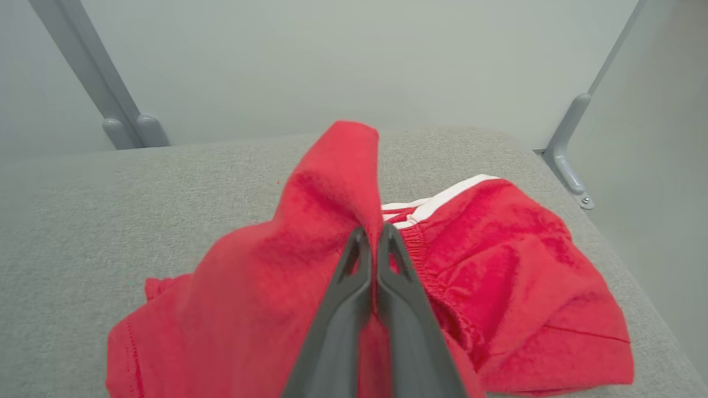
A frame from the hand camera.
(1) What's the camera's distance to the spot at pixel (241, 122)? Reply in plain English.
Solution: Approximately 674 millimeters.
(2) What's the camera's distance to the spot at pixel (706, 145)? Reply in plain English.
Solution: Approximately 1050 millimeters.
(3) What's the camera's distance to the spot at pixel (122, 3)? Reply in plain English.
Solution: Approximately 494 millimeters.
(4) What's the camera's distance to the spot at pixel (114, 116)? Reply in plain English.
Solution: Approximately 627 millimeters.
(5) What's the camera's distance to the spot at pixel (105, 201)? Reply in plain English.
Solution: Approximately 291 millimeters.
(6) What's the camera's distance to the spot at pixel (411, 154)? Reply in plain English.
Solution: Approximately 362 millimeters.
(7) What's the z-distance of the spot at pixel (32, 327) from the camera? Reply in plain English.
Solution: 211 millimeters or so.
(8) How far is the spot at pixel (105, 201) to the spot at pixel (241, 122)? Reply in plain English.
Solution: My estimate is 416 millimeters.
